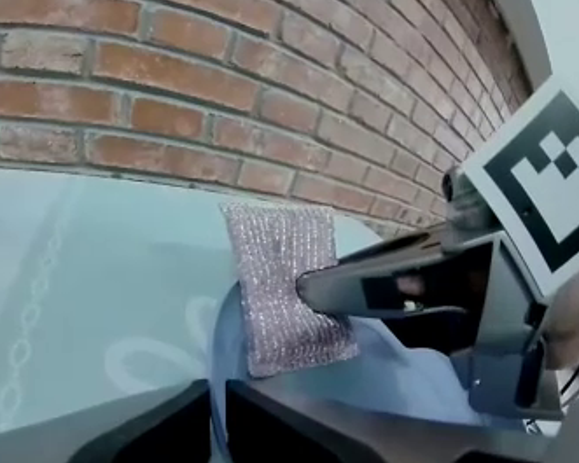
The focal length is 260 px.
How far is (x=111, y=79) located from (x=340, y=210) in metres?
0.50

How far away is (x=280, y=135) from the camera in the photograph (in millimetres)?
435

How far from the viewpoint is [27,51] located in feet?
0.59

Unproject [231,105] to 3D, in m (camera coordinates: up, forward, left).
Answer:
(0.188, 0.367, 0.077)

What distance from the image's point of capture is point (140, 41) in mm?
258

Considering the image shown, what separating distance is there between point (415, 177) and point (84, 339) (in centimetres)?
76.5

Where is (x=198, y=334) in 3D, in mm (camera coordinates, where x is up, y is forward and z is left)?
(-65, 150, 55)

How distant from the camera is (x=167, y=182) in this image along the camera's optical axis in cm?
36.7

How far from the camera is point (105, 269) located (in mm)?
160

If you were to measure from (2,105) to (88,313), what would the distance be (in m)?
0.32

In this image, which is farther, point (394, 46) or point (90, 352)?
point (394, 46)

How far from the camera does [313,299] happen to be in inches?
6.83

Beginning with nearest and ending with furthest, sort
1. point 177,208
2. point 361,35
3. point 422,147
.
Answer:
1. point 177,208
2. point 361,35
3. point 422,147

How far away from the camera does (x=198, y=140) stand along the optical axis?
36.4 centimetres

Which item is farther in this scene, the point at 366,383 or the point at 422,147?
the point at 422,147

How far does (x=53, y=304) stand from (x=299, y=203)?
460mm

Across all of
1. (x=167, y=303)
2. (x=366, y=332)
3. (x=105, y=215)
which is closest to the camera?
(x=167, y=303)

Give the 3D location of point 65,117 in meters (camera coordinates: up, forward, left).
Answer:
(0.157, 0.245, 0.272)

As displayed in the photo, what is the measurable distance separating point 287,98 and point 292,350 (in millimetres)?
380

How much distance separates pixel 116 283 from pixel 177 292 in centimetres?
4.5

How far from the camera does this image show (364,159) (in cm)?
56.7

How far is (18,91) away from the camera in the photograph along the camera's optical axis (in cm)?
19.4
